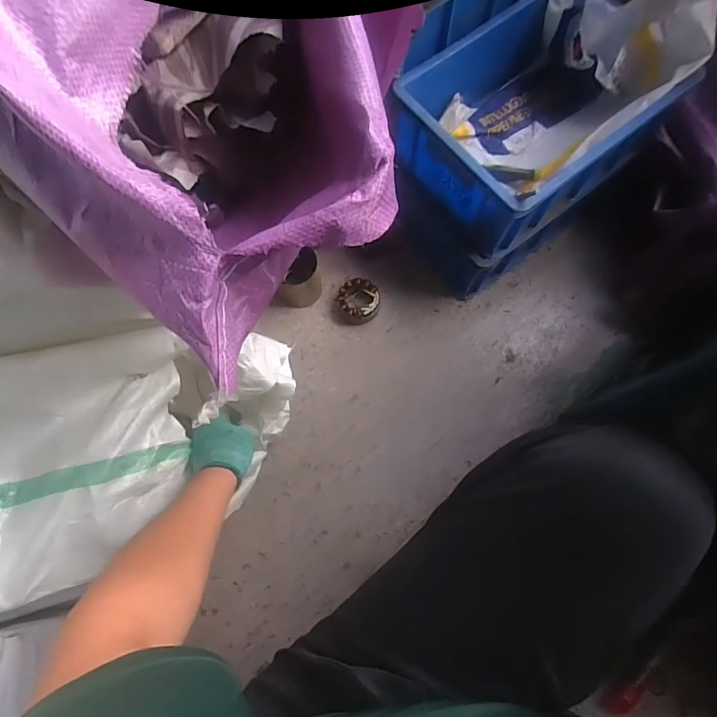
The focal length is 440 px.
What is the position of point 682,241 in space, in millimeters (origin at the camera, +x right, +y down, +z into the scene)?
(576, -206, 796)

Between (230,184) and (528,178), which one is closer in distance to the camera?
(230,184)

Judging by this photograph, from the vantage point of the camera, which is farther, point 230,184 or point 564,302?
point 564,302

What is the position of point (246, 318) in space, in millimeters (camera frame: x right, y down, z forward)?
(-82, -29, 321)

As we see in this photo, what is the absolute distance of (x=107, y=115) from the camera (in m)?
0.326

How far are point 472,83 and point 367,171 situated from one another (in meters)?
0.681

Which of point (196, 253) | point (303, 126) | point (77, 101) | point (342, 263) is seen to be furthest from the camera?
point (342, 263)

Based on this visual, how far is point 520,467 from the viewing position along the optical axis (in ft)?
1.303

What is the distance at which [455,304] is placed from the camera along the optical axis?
0.910 meters

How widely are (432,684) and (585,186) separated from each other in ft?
2.660

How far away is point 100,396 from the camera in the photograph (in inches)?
22.20

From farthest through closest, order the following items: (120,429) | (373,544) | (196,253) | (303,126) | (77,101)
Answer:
(373,544) > (120,429) > (303,126) > (77,101) > (196,253)

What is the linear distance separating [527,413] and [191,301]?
727mm

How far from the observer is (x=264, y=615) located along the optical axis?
733mm

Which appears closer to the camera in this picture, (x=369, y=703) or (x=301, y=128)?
(x=369, y=703)

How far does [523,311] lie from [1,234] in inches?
33.12

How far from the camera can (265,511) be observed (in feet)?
2.582

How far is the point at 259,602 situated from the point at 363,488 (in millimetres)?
267

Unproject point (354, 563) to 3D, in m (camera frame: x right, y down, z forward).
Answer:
(-0.007, 0.368, 0.761)

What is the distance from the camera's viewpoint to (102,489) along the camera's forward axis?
0.524 metres

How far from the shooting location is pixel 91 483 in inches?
20.39

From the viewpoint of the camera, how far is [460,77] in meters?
0.780

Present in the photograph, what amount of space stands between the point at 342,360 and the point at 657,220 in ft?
2.098
